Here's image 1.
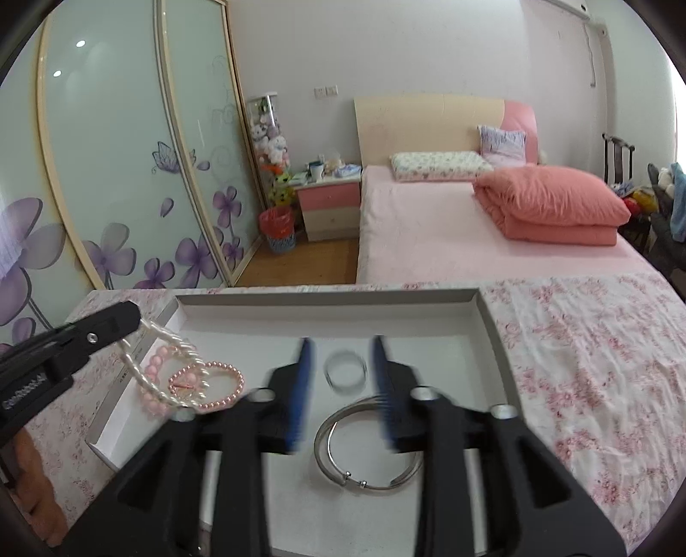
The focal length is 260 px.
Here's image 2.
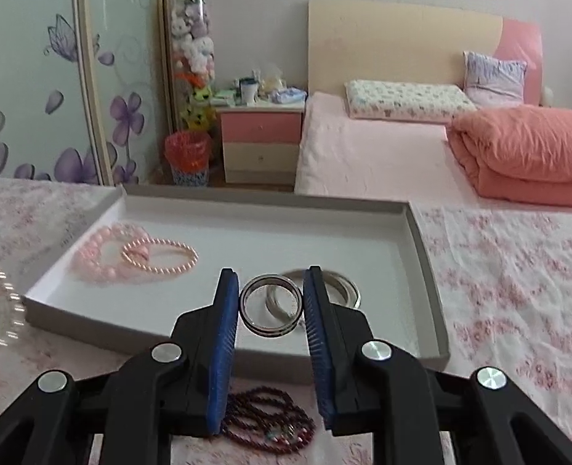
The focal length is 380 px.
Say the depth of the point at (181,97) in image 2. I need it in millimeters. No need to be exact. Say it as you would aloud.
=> two thousand one hundred sixty-two millimetres
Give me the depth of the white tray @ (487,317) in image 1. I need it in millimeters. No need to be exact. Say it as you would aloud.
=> one hundred ninety-four millimetres
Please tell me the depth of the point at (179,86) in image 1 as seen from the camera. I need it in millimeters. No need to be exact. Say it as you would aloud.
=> one thousand eight millimetres
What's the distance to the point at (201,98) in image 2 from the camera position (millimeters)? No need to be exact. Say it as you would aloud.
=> two thousand fifty-four millimetres
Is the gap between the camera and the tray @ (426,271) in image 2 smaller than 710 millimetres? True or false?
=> true
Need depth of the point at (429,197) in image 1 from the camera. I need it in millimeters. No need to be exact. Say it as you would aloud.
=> one thousand two hundred ninety-three millimetres
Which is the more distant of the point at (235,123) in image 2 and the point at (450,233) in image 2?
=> the point at (235,123) in image 2
